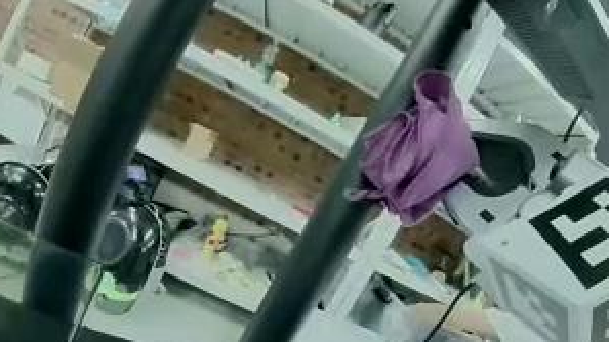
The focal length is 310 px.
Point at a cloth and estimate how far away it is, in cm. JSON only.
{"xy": [421, 154], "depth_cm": 19.9}
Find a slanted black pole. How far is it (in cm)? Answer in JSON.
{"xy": [138, 62], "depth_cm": 17.3}
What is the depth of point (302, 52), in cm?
173.6
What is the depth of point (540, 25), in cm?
19.0
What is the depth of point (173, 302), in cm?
131.9
